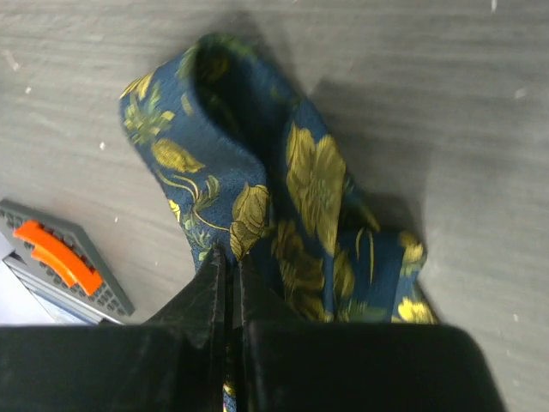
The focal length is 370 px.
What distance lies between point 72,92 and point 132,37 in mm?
65

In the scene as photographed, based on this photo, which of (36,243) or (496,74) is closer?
(496,74)

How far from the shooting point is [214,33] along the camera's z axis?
126 mm

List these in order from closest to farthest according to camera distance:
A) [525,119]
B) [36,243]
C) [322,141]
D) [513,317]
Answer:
[525,119], [322,141], [513,317], [36,243]

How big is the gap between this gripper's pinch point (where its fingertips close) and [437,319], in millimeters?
102

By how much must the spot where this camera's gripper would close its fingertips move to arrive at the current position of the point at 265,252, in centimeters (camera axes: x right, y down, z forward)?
(1.4, -0.3, -1.4)

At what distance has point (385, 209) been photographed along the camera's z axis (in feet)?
0.491

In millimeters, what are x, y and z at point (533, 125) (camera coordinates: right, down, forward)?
(71, -22, 108)

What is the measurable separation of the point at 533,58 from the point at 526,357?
132 mm

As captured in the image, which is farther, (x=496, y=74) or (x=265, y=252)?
(x=265, y=252)

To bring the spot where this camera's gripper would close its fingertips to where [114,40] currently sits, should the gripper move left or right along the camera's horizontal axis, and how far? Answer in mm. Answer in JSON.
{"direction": "left", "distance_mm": 51}

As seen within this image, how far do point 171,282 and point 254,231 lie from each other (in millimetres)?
186

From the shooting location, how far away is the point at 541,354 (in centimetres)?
16.5

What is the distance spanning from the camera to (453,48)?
0.104 meters

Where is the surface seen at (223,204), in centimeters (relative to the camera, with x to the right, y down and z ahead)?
(-1.9, 0.0, 13.6)

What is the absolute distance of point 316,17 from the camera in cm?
11.3

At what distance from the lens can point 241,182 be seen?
0.132m

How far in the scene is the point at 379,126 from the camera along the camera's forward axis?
0.418 ft

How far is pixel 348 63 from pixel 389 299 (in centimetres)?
9.2

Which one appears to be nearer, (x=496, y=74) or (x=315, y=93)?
(x=496, y=74)

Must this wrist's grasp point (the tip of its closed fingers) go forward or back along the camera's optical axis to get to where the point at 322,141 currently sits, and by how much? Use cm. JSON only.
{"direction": "back", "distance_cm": 1.9}

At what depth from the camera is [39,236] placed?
0.306m

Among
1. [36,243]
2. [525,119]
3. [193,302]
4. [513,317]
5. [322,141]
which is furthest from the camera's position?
[36,243]

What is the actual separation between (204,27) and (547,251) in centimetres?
14.0

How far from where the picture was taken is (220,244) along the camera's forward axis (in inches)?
5.40

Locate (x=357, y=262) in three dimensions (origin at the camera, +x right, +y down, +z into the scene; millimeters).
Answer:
(32, 22, 151)

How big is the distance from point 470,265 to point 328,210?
63 mm
